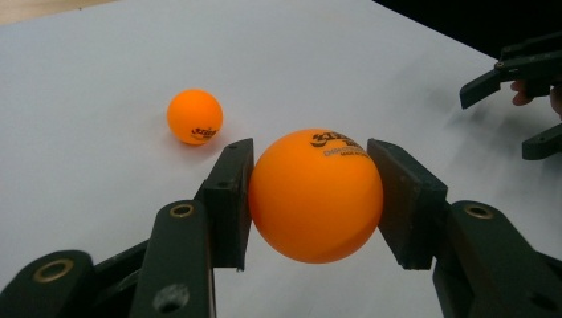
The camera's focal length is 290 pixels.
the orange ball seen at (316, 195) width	41 mm.
